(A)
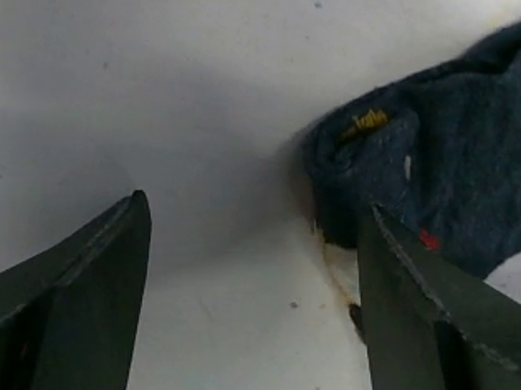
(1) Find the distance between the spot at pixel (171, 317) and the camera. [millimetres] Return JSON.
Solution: {"value_mm": 179}
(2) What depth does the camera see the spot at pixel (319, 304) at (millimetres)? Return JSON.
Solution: {"value_mm": 207}
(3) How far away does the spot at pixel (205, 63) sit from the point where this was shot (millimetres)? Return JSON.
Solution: {"value_mm": 149}
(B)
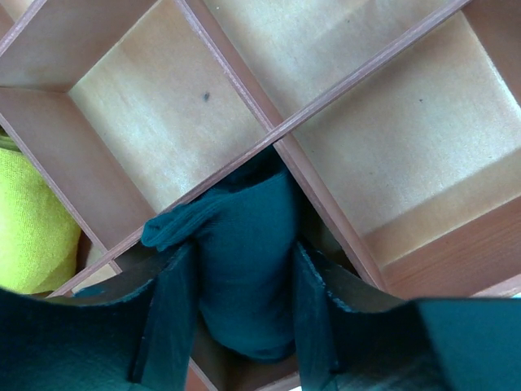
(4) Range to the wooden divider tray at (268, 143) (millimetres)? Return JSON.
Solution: {"value_mm": 106}
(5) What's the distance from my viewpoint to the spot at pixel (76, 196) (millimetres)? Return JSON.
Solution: {"value_mm": 132}
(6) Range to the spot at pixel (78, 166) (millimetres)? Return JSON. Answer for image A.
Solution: {"value_mm": 145}
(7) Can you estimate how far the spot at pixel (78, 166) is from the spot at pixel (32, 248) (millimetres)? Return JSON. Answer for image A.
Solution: {"value_mm": 22}
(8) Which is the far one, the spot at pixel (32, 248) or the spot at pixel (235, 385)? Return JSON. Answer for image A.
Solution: {"value": "spot at pixel (235, 385)"}
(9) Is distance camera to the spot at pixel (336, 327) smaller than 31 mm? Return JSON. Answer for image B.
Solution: {"value": false}
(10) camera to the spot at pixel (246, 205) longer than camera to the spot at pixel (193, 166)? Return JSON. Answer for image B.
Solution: {"value": false}
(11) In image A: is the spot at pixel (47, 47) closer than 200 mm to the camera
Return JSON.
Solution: {"value": true}
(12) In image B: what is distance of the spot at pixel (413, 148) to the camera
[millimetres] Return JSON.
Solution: {"value_mm": 140}
